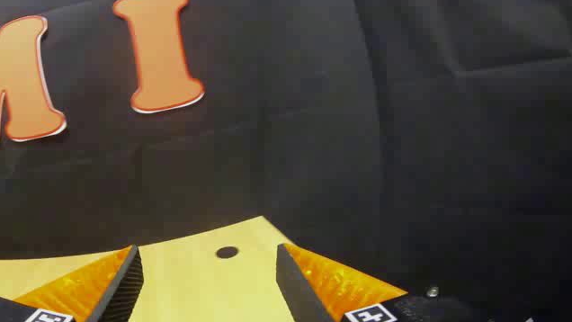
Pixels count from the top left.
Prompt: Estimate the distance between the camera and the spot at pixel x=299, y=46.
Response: 676 mm

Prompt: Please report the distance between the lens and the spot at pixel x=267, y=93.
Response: 714 mm

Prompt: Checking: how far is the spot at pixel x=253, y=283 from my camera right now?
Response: 502 mm

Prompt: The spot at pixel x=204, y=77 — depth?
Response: 612 mm

